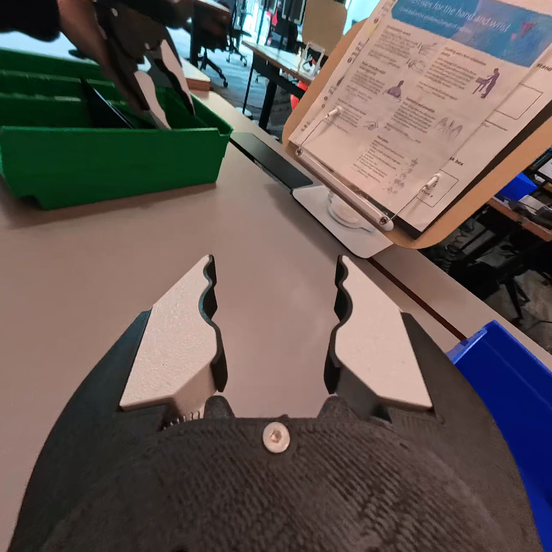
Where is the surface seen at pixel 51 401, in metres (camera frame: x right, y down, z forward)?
(-0.179, 0.100, 0.184)

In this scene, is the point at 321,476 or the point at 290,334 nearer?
the point at 321,476

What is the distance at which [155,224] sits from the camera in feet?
1.099

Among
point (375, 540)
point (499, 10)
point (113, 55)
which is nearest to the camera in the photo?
point (375, 540)

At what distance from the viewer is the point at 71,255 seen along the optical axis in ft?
0.870

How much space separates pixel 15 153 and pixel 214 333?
1.029ft

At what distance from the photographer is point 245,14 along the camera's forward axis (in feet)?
13.207

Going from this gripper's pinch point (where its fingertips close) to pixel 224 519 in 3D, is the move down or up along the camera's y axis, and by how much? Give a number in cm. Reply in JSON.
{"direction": "down", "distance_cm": 5.6}

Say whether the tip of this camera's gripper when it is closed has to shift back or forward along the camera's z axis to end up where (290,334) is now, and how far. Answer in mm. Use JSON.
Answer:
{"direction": "forward", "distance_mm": 142}

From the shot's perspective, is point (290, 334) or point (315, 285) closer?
point (290, 334)

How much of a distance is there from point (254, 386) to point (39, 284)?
24.3 centimetres

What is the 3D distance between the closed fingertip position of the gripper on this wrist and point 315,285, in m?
0.224

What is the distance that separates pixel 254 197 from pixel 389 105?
0.869 feet

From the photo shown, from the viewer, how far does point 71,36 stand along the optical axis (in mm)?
274

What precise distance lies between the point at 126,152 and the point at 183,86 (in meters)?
0.159

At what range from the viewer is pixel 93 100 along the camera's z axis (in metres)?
0.368

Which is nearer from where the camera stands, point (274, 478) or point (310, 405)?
point (274, 478)

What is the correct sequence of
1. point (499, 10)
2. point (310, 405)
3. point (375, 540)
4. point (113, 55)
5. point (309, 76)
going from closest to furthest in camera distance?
point (375, 540), point (310, 405), point (113, 55), point (499, 10), point (309, 76)

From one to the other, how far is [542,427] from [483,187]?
0.962ft

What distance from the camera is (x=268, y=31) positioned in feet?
11.907

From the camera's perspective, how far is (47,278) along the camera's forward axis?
242 millimetres

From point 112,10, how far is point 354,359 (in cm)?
41.4

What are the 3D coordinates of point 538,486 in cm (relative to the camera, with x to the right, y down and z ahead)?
(30.6, 24.6, 27.0)

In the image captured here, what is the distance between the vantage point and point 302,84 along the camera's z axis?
191.5 centimetres

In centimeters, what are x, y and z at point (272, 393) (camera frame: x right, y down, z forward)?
(-0.3, 12.3, 24.4)

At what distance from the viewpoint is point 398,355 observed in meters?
0.072

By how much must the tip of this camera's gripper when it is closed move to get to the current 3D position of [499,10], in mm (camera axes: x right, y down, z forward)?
(286, -325, 144)
